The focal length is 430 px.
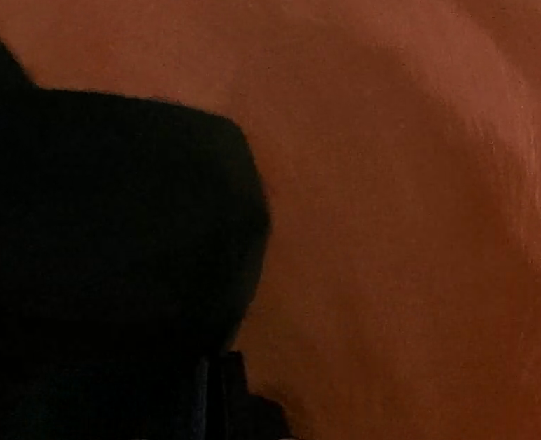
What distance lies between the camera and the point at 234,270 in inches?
6.13

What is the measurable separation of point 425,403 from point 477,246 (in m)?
0.06

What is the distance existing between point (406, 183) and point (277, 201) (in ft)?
0.16

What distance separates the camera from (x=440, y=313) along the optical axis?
13.1cm

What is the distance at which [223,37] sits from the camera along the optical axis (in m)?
0.22

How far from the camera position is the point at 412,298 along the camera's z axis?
0.14 metres

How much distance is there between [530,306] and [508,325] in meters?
0.01

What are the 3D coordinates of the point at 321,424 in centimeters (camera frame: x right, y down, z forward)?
(1.8, 6.5, 12.6)

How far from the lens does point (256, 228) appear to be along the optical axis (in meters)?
0.16

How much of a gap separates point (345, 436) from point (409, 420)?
0.02 meters

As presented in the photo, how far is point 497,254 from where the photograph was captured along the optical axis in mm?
133

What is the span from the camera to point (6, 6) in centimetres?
35.2

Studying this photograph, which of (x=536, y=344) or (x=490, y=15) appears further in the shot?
(x=490, y=15)

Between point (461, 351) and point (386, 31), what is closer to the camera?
point (461, 351)

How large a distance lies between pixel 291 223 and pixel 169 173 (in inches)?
2.24

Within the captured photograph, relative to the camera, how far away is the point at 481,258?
134mm

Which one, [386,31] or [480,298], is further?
[386,31]

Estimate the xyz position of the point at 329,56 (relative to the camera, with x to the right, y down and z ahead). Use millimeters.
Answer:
(29, -76, 191)

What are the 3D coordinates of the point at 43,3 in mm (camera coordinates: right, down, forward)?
(-197, -203, 316)

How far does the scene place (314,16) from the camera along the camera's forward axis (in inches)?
8.09

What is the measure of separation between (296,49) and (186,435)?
17.6 centimetres
